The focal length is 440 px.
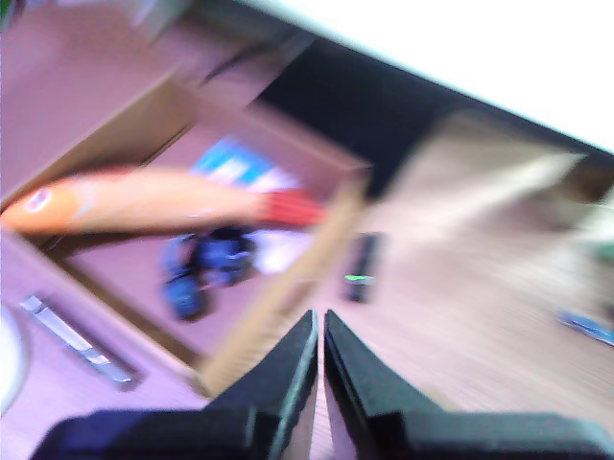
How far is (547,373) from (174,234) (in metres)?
0.339

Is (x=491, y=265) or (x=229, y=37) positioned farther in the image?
(x=229, y=37)

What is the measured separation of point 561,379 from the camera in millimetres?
354

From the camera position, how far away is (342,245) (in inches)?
15.98

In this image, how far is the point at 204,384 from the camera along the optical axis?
0.288 metres

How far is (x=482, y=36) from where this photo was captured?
309mm

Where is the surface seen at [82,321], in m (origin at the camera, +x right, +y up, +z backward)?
(-0.180, -0.072, -0.345)

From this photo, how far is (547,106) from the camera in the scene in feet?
1.044

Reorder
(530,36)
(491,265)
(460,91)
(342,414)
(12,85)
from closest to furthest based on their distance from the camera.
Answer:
(342,414) → (530,36) → (460,91) → (491,265) → (12,85)

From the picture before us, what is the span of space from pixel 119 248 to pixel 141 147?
0.103 m

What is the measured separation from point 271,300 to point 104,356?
13.3cm

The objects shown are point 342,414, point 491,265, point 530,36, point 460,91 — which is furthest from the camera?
point 491,265

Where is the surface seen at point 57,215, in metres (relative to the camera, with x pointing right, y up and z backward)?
(-0.194, 0.011, -0.334)

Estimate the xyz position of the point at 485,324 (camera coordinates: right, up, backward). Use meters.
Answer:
(0.148, -0.081, -0.375)

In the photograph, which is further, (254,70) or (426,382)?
(254,70)

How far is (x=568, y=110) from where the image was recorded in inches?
12.29

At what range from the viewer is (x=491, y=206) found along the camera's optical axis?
444mm

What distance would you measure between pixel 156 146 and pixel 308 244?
0.216 metres

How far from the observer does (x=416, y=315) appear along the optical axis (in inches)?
14.75

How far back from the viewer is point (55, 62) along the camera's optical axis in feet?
1.633

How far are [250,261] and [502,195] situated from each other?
0.267 m

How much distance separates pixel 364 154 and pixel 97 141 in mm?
252

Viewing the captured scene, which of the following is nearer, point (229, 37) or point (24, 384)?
point (24, 384)
